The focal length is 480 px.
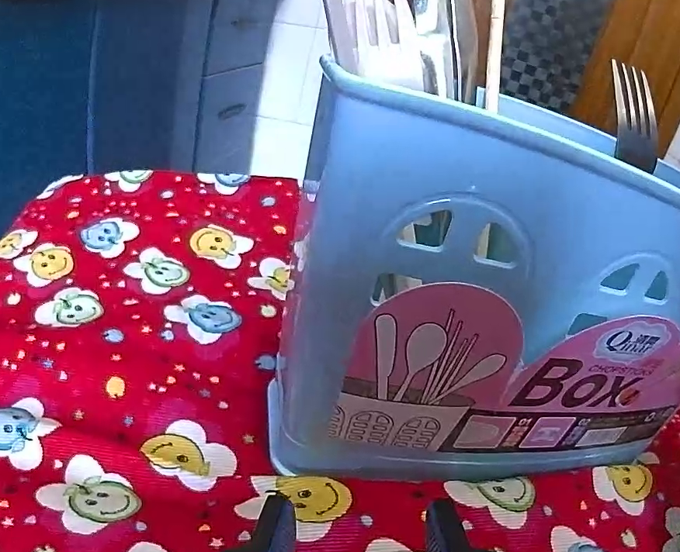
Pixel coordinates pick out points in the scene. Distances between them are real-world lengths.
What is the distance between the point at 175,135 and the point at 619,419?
3.107ft

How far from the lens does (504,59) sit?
1156 millimetres

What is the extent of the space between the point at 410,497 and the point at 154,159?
87.3cm

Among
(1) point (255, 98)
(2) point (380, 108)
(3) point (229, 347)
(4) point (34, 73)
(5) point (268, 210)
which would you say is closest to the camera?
(2) point (380, 108)

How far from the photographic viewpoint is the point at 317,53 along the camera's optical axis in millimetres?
1265

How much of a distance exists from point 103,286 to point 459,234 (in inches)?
8.06

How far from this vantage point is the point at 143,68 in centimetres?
71.7

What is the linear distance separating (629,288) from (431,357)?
0.211ft

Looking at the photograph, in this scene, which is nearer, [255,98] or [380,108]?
[380,108]

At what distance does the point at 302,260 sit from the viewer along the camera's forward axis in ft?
0.45

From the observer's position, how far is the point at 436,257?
11.8 cm

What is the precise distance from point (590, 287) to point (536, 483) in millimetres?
90

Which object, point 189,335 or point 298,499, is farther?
point 189,335

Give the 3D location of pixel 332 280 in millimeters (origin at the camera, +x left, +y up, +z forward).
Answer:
(2, -1, 124)

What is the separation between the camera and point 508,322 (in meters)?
0.13

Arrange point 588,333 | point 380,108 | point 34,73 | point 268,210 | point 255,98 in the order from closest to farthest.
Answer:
point 380,108
point 588,333
point 268,210
point 34,73
point 255,98

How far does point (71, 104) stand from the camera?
56.7cm

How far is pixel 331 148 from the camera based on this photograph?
0.11m

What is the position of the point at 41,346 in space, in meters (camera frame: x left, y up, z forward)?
(0.140, -0.025, 0.193)

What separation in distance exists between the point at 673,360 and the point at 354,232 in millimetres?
132

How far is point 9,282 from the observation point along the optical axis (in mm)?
235

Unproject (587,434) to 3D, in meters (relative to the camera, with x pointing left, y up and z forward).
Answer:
(-0.100, -0.060, 0.166)

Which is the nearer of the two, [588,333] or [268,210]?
[588,333]
